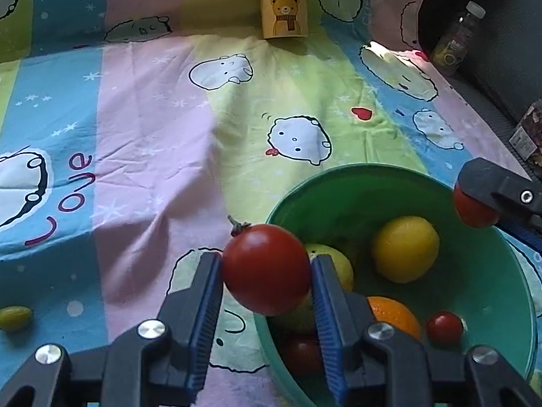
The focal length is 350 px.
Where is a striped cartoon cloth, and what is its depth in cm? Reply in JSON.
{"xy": [133, 146], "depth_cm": 30.3}
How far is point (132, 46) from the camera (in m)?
0.418
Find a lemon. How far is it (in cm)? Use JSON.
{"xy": [406, 249], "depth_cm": 24.9}
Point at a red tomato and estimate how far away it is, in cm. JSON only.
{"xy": [265, 268], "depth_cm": 11.5}
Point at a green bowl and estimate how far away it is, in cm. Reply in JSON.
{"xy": [505, 298], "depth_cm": 21.4}
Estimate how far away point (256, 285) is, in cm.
11.5
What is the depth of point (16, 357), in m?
0.174
